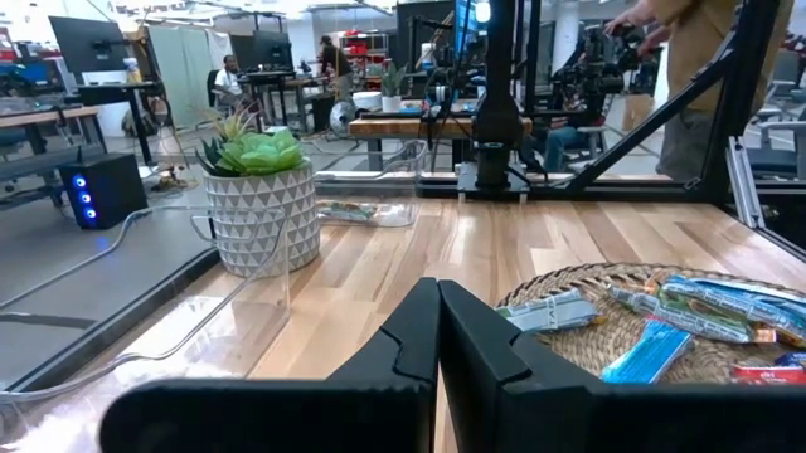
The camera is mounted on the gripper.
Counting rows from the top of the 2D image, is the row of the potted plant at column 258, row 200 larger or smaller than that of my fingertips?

smaller

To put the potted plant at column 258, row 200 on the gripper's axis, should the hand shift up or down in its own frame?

down

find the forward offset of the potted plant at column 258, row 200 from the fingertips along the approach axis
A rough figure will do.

35 centimetres

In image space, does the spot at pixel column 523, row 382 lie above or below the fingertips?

below

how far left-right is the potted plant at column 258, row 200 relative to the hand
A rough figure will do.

18 centimetres to the left

